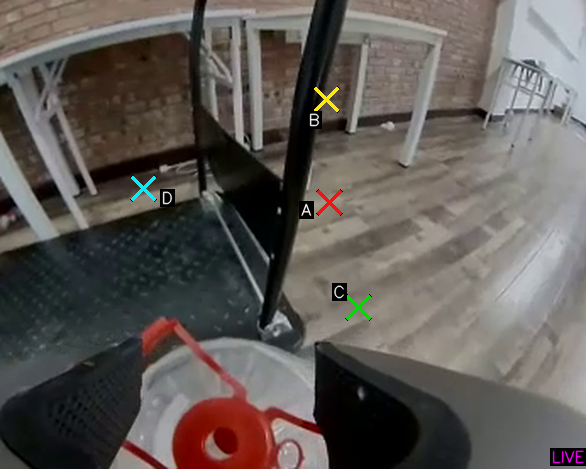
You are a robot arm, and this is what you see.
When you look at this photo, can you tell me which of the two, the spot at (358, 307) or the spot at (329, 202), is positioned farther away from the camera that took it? Farther: the spot at (329, 202)
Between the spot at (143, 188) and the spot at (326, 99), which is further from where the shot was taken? The spot at (326, 99), it's more distant.
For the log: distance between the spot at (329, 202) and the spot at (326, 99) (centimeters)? It's about 83.7 centimetres.
